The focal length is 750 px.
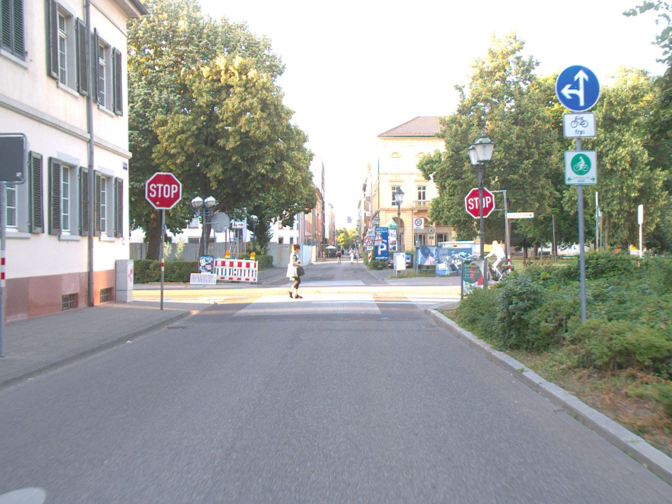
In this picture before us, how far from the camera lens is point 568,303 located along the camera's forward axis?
10.3m

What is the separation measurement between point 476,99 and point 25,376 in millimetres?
43255

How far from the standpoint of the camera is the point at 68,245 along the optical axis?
1789 centimetres

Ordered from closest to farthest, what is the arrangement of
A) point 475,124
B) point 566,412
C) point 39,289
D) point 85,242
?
point 566,412
point 39,289
point 85,242
point 475,124

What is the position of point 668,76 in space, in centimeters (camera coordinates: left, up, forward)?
(-548, 275, 1207)

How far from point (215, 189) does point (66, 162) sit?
62.1 feet

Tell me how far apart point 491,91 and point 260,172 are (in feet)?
65.6

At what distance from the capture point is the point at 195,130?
35853 millimetres

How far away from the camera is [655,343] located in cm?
752

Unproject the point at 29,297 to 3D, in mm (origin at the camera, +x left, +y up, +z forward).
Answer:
(6311, -891, 15729)

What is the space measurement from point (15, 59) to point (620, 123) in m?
32.3

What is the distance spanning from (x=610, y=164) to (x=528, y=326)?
28.8 m

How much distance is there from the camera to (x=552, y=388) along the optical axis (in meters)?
7.99

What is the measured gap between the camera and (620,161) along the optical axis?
36.4 m

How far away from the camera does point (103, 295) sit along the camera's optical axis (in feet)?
67.7

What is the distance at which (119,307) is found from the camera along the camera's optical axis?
1929 centimetres

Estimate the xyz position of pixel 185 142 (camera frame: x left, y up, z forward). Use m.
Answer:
(7.10, 4.95, 35.77)

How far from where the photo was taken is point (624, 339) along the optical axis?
25.0 feet

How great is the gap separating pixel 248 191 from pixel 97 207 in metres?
18.4

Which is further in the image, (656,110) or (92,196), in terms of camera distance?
(92,196)

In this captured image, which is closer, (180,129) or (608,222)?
(180,129)

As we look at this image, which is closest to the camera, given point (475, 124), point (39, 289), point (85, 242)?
point (39, 289)

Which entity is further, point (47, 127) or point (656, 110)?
point (47, 127)
